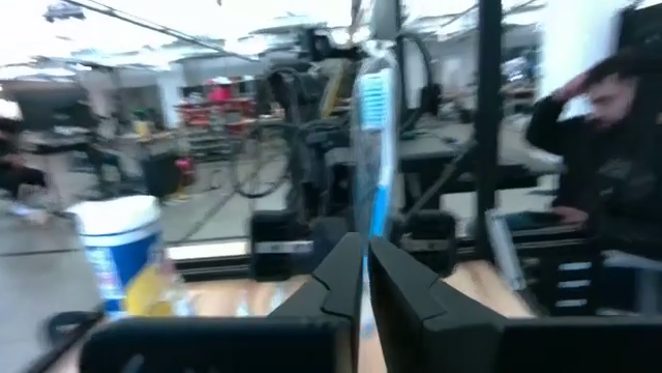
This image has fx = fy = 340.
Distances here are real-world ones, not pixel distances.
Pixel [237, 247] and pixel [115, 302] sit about twenty-nine centimetres from each other.
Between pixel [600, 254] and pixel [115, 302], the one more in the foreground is pixel [115, 302].
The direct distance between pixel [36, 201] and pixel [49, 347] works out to three hundred eighty-seven centimetres.
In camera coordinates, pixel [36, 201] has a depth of three hundred thirty-eight centimetres.
